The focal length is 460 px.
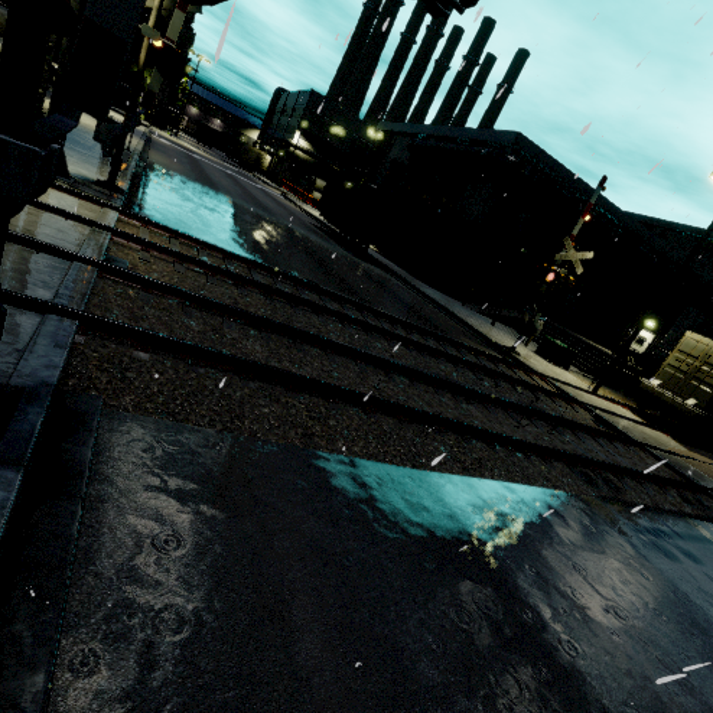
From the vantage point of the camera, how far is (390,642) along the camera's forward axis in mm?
3430

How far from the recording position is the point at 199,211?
58.8ft

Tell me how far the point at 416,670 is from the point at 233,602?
1453mm

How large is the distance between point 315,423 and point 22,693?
13.4 ft

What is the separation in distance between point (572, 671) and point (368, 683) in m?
2.22

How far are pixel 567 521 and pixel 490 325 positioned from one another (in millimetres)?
20748

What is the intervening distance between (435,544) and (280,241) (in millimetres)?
17697

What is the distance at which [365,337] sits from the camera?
11445mm

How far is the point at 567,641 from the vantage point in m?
4.42

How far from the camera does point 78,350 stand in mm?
4851

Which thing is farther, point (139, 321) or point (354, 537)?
point (139, 321)

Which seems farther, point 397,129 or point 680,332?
point 397,129

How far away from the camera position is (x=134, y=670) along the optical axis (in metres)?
2.47

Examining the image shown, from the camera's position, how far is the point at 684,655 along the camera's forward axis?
513 centimetres

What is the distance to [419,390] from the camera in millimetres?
9430

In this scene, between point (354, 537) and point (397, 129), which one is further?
point (397, 129)

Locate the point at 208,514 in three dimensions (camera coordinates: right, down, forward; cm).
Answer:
(-124, 133, 379)

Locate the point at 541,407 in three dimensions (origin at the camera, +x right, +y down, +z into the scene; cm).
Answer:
(560, 158, 1398)

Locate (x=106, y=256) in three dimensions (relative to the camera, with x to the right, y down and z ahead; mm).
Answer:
(-4445, -1758, 8240)

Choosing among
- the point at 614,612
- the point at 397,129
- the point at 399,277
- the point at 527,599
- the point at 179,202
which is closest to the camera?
the point at 527,599

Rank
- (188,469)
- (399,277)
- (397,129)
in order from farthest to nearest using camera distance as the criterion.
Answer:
(397,129) > (399,277) > (188,469)

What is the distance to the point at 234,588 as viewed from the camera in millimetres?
3248

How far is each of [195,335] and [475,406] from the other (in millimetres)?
6302
